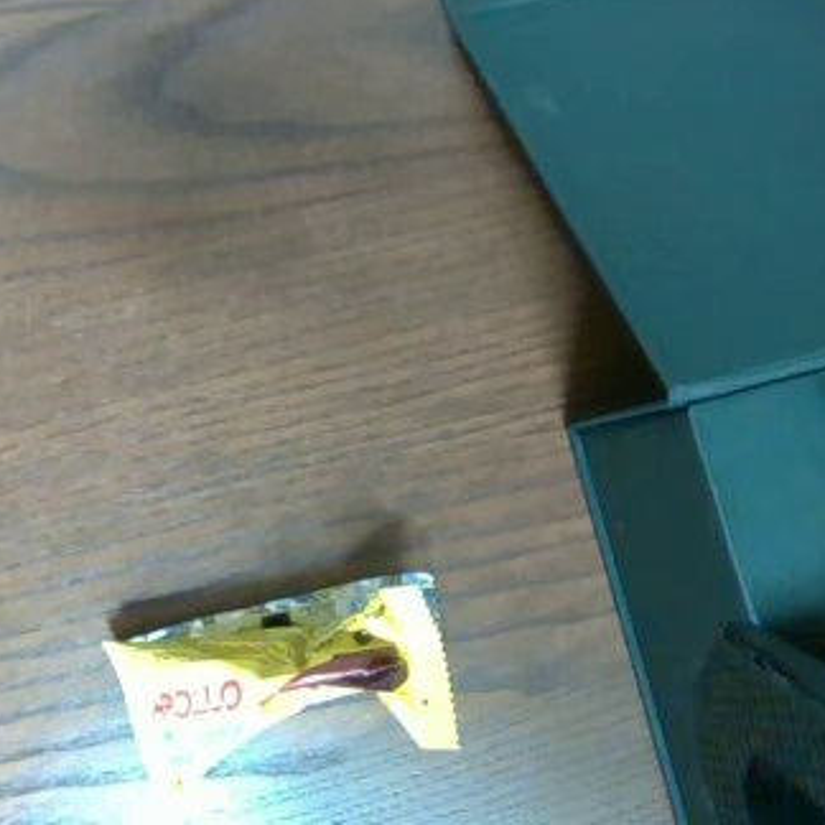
**Question:** Tap the lid located at (823, 138) on its right side, camera view. Does the lid located at (823, 138) end up closer or farther, relative to the yellow packet located at (222, 673)?
**Answer:** closer

**Question:** Seen from in front of a backlit sign showing this photo, does the yellow packet located at (222, 673) appear to the right or left of the lid located at (823, 138)?
**Answer:** left

**Question:** Using the usual image convention with the origin at the top-left corner, which has a greater row index: the yellow packet located at (222, 673) or the lid located at (823, 138)?
**Answer:** the yellow packet

**Question:** If you scatter-plot the objects' pixel coordinates on matplotlib's default y-up axes without inverting them, which of the lid located at (823, 138) or the yellow packet located at (222, 673) is plotted lower?
**Answer:** the lid

